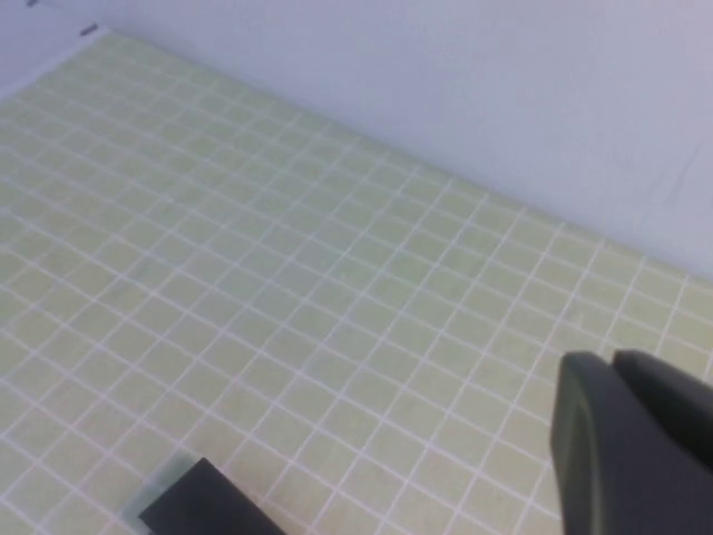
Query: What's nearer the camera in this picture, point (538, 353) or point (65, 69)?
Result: point (538, 353)
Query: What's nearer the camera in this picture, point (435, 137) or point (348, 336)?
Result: point (348, 336)
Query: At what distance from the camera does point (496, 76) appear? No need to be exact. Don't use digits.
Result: seventy centimetres
